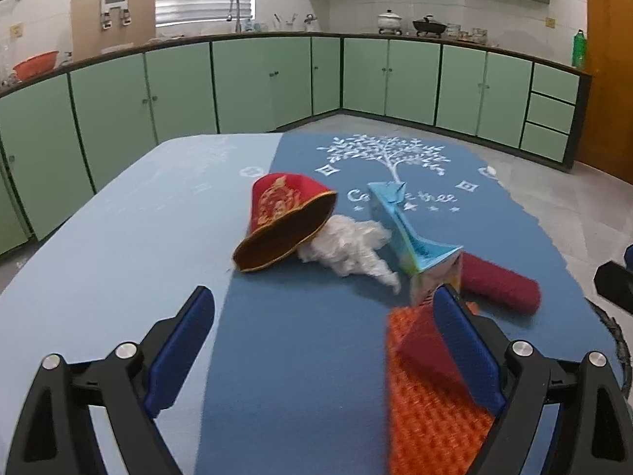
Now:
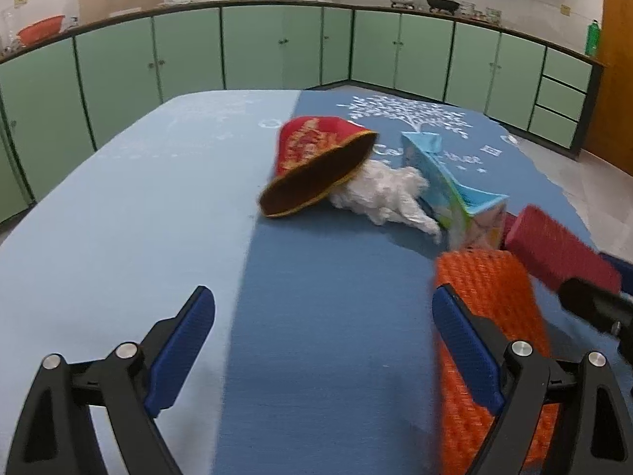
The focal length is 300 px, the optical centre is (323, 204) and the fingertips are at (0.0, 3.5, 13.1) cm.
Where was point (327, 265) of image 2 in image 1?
[292, 317]
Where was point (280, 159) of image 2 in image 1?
[254, 215]
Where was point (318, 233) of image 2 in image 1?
[287, 287]
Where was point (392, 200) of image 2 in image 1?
[353, 254]
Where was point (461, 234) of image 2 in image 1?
[416, 286]
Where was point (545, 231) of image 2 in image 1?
[499, 279]
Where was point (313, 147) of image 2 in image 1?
[282, 204]
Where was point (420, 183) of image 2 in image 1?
[382, 236]
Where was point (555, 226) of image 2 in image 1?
[507, 274]
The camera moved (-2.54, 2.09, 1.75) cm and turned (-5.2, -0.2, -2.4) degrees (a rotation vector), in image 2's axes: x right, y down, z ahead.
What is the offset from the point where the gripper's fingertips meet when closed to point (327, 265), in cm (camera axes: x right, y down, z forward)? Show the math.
Match in image 1: (292, 317)
Lens distortion: small
Corrected for the turn = (292, 317) rotated by (5.2, 0.2, 2.4) degrees = (290, 286)
Parallax in x = 290 - 327 = -37 px
Pixels from centre = 290 - 323 = -33 px
Depth = (focal length × move right - pixels from centre × move ahead) / parallax = (300 × (-2.54) - (-33) × 1.75) / (-37) = (-762 - (-57.75)) / (-37) = -704.25 / (-37) = 19.0 cm
Right of the camera = (x - centre x) × depth / focal length = (327 - 323) × 19.0 / 300 = 0.3 cm
Down from the camera = (y - centre y) × depth / focal length = (265 - 204) × 19.0 / 300 = 3.9 cm
From the fingertips = (right, down, depth) - fingertips = (0.3, 3.9, 19.0) - (0.0, 3.5, 13.1) = (0.3, 0.4, 5.9) cm
Is that point where the fingertips would close? no
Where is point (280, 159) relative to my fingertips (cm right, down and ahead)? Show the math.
Match in image 1: (254, 215)
Lens distortion: small
Corrected for the turn = (254, 215) rotated by (5.2, 0.2, 2.4) degrees = (255, 185)
Parallax in y = 185 - 159 = 26 px
Pixels from centre = 185 - 204 = -19 px
Depth = (focal length × move down - pixels from centre × move ahead) / parallax = (300 × 2.09 - (-19) × 1.75) / 26 = (627 - (-33.25)) / 26 = 660.25 / 26 = 25.4 cm
Right of the camera = (x - centre x) × depth / focal length = (280 - 323) × 25.4 / 300 = -3.6 cm
Down from the camera = (y - centre y) × depth / focal length = (159 - 204) × 25.4 / 300 = -3.8 cm
From the fingertips = (right, down, depth) - fingertips = (-3.6, -3.8, 25.4) - (0.0, 3.5, 13.1) = (-3.6, -7.3, 12.3) cm
Is that point where the fingertips would close? no
